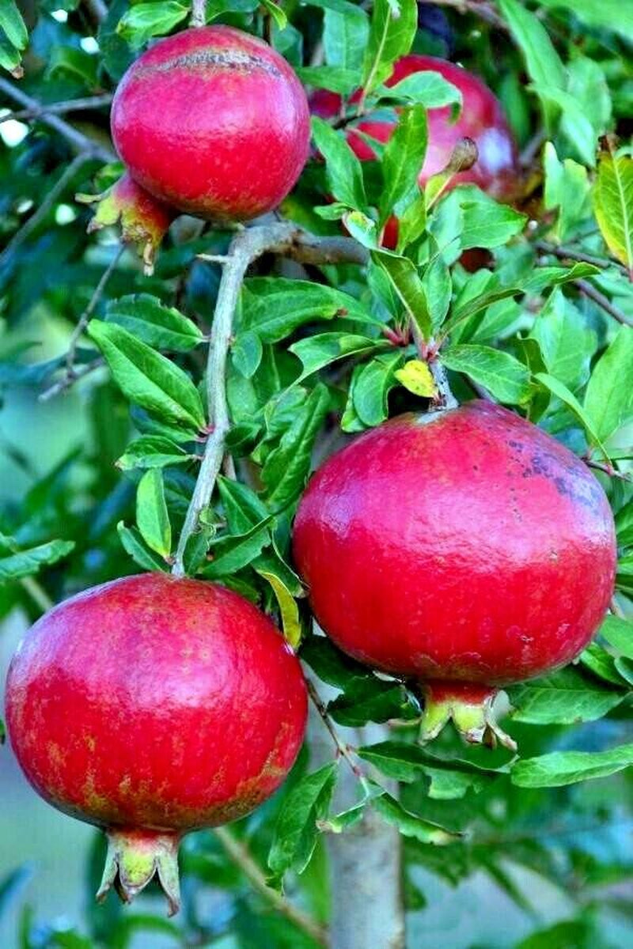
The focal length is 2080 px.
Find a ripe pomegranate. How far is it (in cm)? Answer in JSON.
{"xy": [458, 557], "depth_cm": 60.1}
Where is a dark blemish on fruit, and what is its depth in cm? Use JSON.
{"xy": [210, 61], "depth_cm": 66.4}
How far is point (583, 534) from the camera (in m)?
0.615
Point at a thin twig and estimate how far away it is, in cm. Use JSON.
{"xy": [223, 333], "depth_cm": 66.3}
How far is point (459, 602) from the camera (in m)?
0.602
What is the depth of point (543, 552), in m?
0.605
